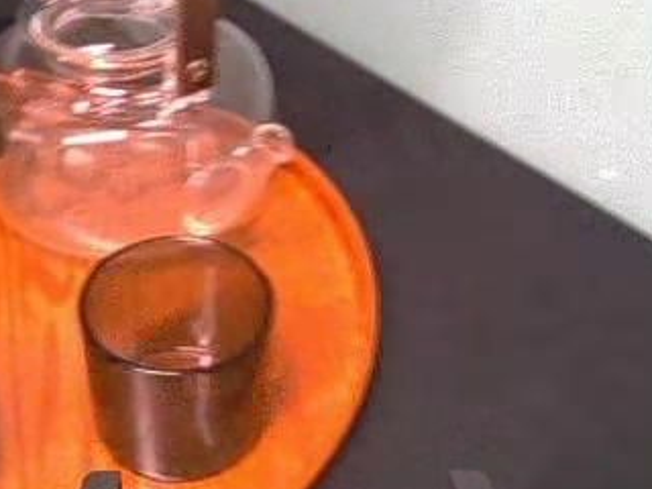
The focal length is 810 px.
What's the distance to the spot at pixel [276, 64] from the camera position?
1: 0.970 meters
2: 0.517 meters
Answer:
2: 0.517 meters
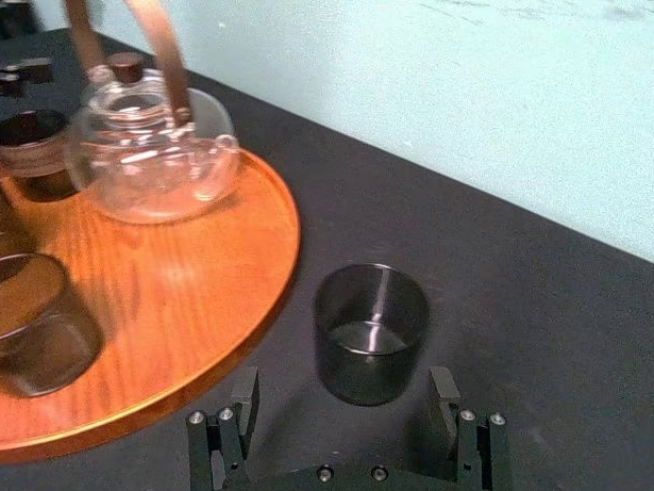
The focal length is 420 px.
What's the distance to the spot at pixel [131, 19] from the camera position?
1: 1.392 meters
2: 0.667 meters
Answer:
2: 0.667 meters
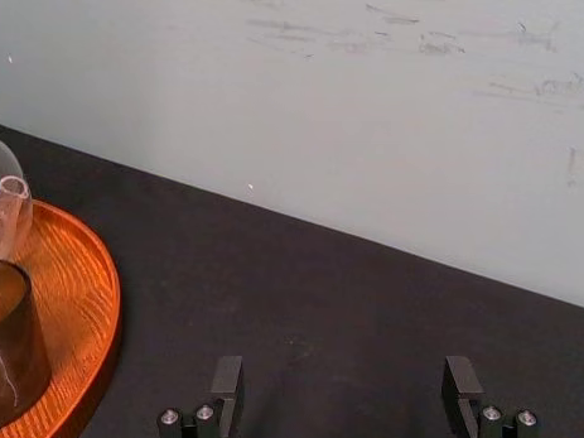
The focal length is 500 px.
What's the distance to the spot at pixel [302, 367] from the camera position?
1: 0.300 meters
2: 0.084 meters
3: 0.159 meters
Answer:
1: 0.300 meters
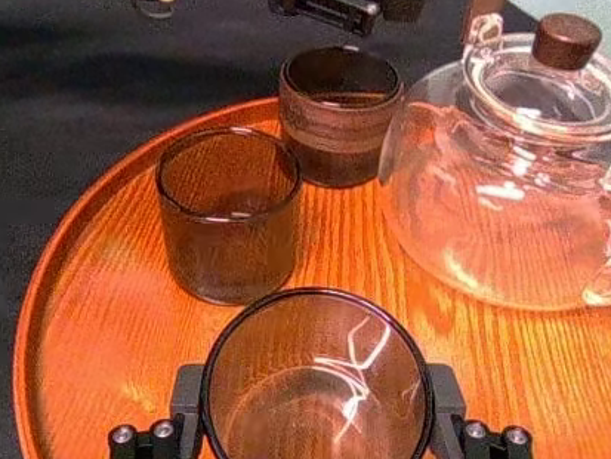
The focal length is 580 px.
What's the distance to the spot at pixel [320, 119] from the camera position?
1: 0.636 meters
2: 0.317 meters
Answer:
2: 0.317 meters
